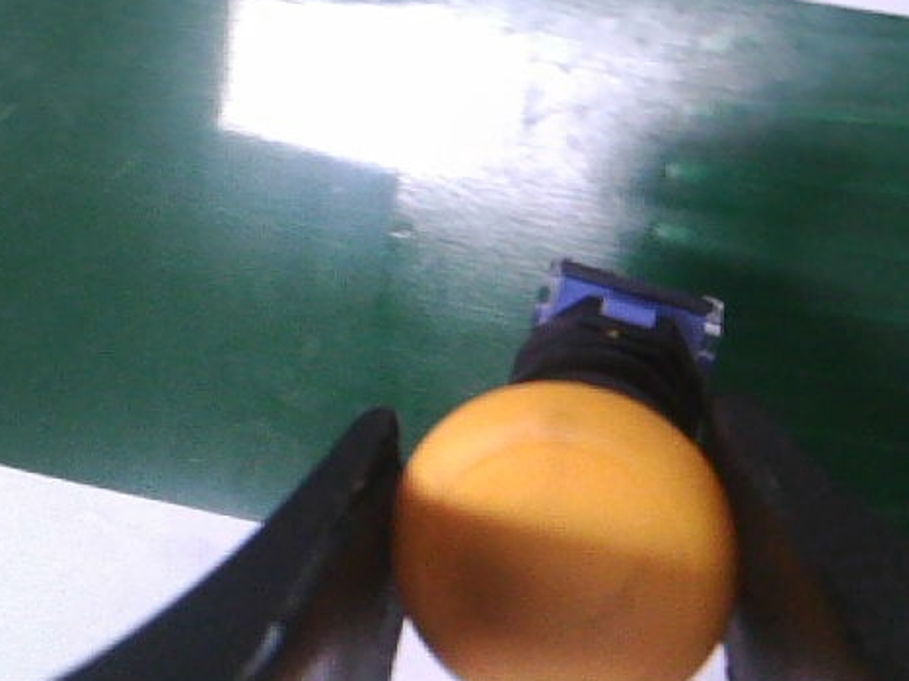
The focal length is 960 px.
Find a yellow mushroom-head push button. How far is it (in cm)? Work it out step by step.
Pixel: (565, 541)
Opposite edges: (394, 543), (734, 543)
Apparent span = 734 - 394 = 340 px
Real span ≈ 3.4 cm
Distance = focal length × real span / apparent span = 960 × 3.4 / 340 = 9.6 cm
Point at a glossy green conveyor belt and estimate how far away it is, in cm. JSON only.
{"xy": [263, 170], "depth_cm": 23.6}
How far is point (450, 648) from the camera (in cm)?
9.4
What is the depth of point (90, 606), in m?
0.326
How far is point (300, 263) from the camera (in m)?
0.236
